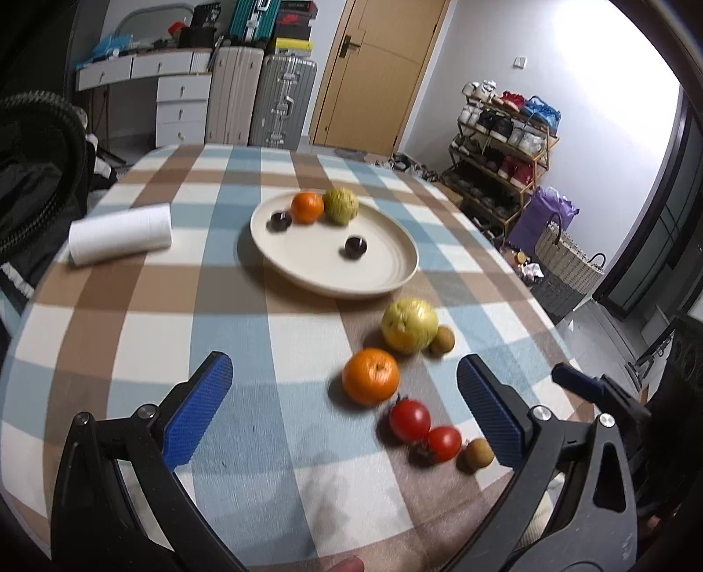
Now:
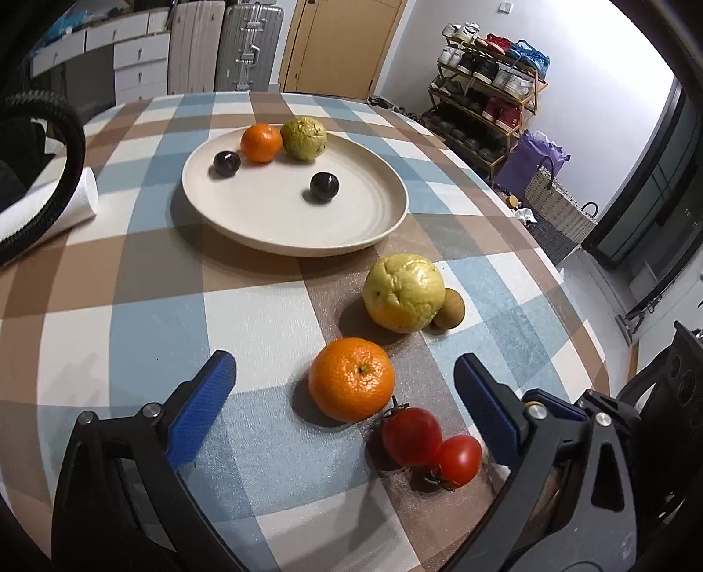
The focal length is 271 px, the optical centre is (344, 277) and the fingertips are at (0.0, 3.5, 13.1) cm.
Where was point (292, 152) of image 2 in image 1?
[331, 216]
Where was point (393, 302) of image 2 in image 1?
[401, 329]
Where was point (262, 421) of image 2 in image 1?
[305, 402]
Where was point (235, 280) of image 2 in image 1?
[290, 308]
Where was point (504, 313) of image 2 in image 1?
[491, 348]
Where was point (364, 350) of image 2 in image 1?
[380, 355]
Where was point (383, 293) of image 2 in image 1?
[395, 323]
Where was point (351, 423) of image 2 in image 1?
[368, 408]
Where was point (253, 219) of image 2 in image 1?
[303, 265]
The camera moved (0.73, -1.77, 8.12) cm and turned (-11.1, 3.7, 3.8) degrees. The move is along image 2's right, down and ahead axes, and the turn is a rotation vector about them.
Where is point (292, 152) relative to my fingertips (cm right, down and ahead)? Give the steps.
Same point in image 1: (331, 216)
Lens distortion: too large to triangulate
Depth ≈ 27.8 cm
Right of the camera ≈ -5.9 cm
Down from the camera ≈ -14.1 cm
From the fingertips = (right, down, depth) - fingertips = (-5.9, -14.1, 27.8) - (0.0, 3.5, 13.1) = (-5.9, -17.6, 14.7) cm
Would closing now pinch that exact spot? no
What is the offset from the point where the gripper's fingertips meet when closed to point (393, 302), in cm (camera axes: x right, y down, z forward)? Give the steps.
Same point in image 1: (401, 329)
Lens distortion: too large to triangulate
Depth ≈ 15.5 cm
Right of the camera = (x - centre x) × depth / focal length = (393 - 344) × 15.5 / 271 = 2.8 cm
Down from the camera = (y - centre y) × depth / focal length = (302 - 277) × 15.5 / 271 = 1.4 cm
From the fingertips = (right, down, depth) - fingertips = (2.8, 1.4, 15.5) - (0.0, 3.5, 13.1) = (2.8, -2.1, 2.4) cm
Would closing now pinch that exact spot? no
